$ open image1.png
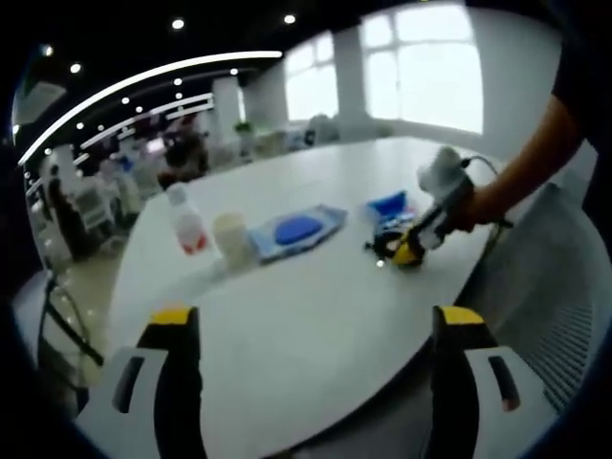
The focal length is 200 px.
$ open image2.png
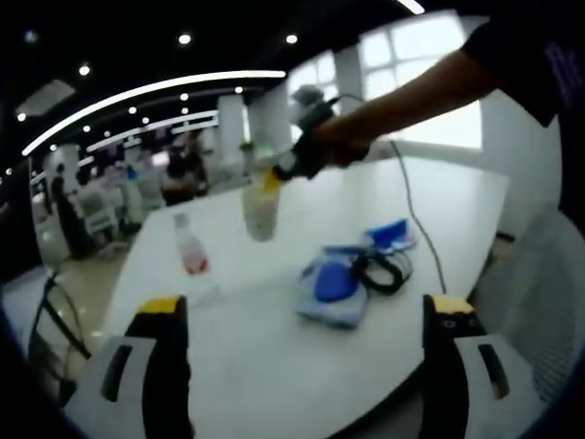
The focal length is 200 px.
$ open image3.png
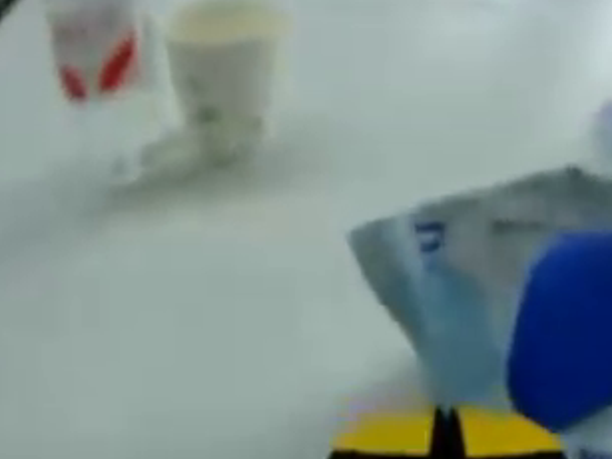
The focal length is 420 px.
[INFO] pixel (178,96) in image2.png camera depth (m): 3.923
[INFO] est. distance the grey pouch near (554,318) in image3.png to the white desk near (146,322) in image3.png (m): 0.175
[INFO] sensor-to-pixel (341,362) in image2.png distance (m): 0.213
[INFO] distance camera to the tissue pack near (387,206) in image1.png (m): 0.462
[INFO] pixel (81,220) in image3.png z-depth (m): 0.227
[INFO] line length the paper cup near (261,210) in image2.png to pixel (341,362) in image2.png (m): 0.249
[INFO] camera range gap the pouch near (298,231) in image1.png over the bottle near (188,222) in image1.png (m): 0.148
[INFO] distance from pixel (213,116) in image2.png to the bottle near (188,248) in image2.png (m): 6.489
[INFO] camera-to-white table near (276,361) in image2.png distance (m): 0.227
